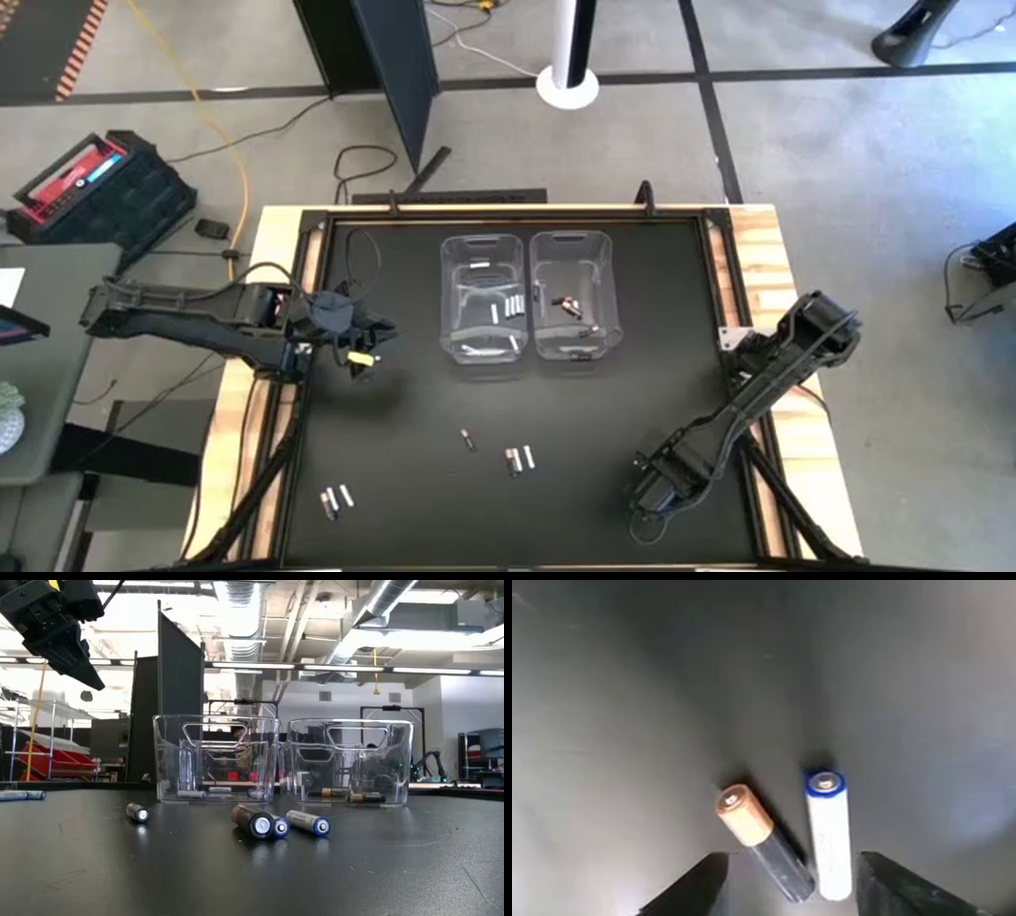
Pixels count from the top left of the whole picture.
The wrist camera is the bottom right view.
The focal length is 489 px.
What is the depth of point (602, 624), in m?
0.10
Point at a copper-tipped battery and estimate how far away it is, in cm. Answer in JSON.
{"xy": [762, 839], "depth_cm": 12.8}
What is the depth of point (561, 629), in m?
0.10
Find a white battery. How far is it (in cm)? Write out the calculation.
Position in the image: (829, 832)
Edges: (813, 837), (850, 833)
Size in the image = √((850 - 813)² + (837 - 833)²) = 37 px
True size ≈ 1.0 cm
Distance = focal length × true size / size in the image = 489 × 1.0 / 37 = 13.2 cm
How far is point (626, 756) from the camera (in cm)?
12.0
